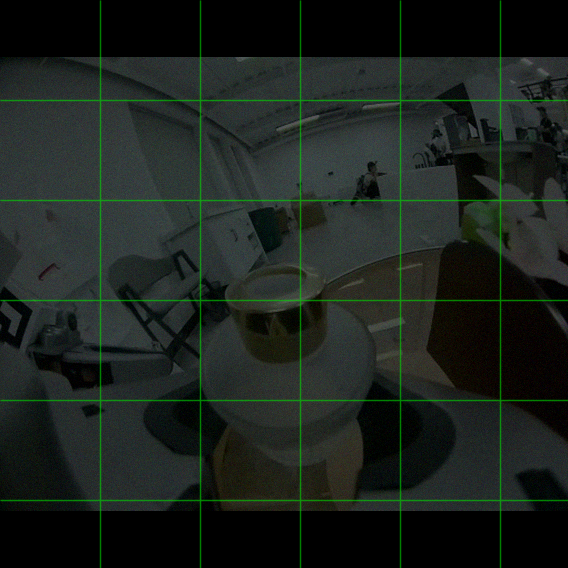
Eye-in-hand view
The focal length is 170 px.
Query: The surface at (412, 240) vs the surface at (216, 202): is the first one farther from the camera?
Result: nope
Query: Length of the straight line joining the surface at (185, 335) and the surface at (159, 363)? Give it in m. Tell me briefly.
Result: Estimated: 1.44m.
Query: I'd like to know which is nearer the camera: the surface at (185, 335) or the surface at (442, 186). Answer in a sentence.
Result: That would be the surface at (185, 335).
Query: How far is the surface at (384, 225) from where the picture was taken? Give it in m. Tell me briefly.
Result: Somewhere near 1.82m.
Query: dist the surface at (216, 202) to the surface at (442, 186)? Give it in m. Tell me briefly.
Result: Roughly 3.49m.
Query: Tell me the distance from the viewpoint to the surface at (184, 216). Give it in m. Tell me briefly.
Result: Roughly 1.77m.
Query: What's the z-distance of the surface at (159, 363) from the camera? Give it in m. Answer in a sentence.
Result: It's 0.14m away.
